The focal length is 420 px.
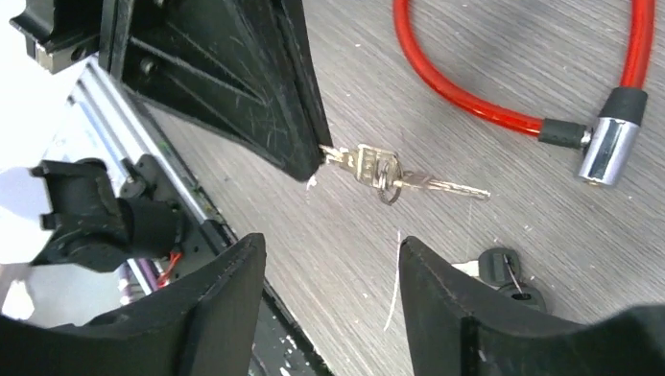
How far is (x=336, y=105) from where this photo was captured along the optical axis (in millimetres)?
376

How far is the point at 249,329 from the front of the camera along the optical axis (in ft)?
0.408

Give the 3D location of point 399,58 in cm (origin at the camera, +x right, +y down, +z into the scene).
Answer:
(5.7, -10.9, 34.9)

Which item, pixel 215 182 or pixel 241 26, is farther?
pixel 215 182

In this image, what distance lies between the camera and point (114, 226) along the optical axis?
36.0 cm

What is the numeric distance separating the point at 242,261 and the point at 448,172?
23.4cm

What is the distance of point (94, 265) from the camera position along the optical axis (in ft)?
1.211

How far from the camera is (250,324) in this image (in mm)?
127

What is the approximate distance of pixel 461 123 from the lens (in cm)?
31.6

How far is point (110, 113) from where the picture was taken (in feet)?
1.823

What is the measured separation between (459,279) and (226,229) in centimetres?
36.0

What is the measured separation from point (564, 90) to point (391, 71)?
0.439 feet

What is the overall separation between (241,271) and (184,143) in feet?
1.307

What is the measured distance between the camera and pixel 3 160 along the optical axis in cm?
61.5

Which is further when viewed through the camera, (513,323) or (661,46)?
(661,46)

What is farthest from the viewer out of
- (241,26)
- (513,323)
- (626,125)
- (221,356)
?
(626,125)

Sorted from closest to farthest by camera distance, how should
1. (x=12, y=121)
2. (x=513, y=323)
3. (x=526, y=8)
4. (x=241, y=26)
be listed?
(x=513, y=323) → (x=241, y=26) → (x=526, y=8) → (x=12, y=121)

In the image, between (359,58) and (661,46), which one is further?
(359,58)

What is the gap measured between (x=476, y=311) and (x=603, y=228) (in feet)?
0.768

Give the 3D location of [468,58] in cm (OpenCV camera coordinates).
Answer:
(10.5, -10.0, 31.9)

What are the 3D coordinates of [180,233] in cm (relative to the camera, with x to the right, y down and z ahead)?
(-16.0, 4.8, 44.0)

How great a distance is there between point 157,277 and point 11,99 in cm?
34.5

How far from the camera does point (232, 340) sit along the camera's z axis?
0.105 metres
